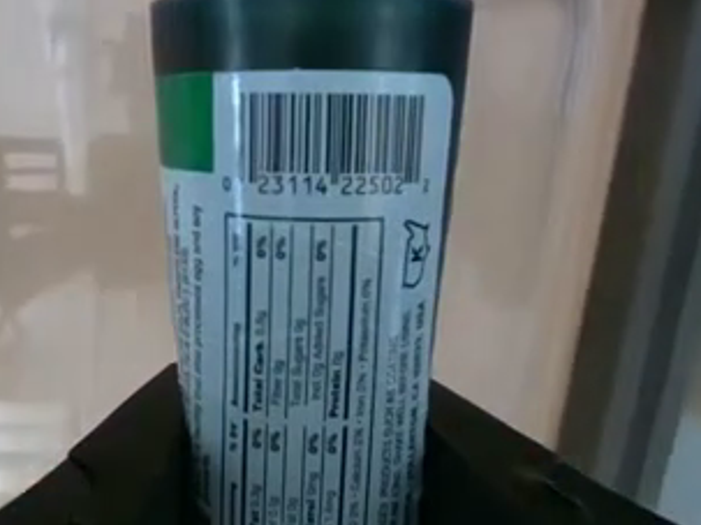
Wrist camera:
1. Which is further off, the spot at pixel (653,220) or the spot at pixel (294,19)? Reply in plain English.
Of the spot at pixel (653,220) and the spot at pixel (294,19), the more remote from the camera is the spot at pixel (653,220).
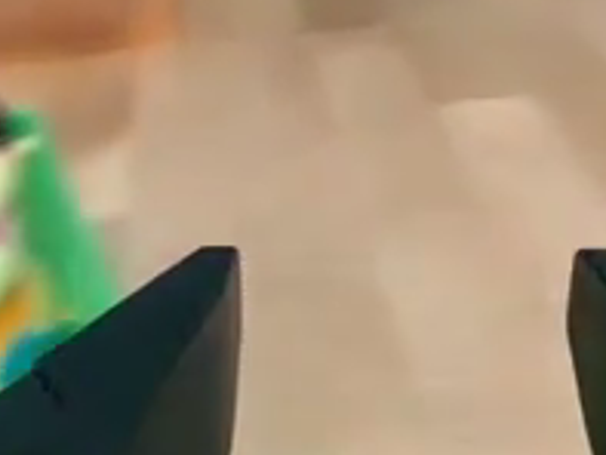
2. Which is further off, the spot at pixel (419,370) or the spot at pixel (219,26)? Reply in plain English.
Of the spot at pixel (419,370) and the spot at pixel (219,26), the more remote from the camera is the spot at pixel (219,26).
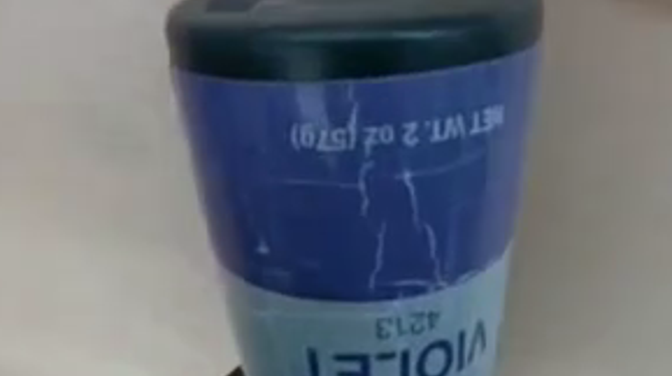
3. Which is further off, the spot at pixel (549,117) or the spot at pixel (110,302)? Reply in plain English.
Of the spot at pixel (549,117) and the spot at pixel (110,302), the more remote from the camera is the spot at pixel (110,302).
